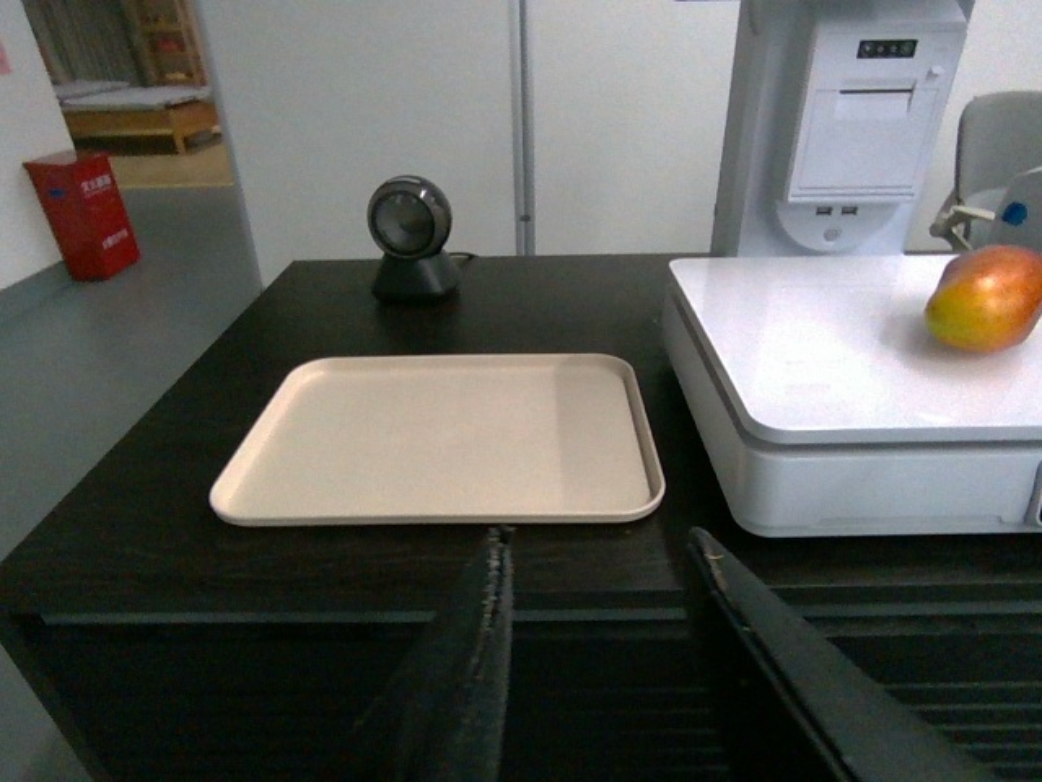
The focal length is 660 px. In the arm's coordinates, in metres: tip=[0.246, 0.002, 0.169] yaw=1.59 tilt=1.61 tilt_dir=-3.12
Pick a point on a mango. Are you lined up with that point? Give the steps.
Mango: at (985, 297)
Spot straight below the gripper: below the image
Gap right in the image ≈ 0.263 m
Gap up in the image ≈ 0.298 m
Image right, in the arm's axes = (cos(yaw), sin(yaw)) = (cos(1.59), sin(1.59)) = (-0.019, 1.000)
Image up, in the arm's axes = (-sin(yaw), cos(yaw)) = (-1.000, -0.019)
Move = gap right × image right + gap up × image up = 0.263 × (-0.019, 1.000) + 0.298 × (-1.000, -0.019) = (-0.303, 0.257) m
New position = tip + move = (0.246, 0.002) + (-0.303, 0.257) = (-0.057, 0.259) m
Length of the move = √((-0.303)² + 0.257²) = 0.397 m
Lined up (within 0.02 m)? 0.397 ≥ 0.02, so no
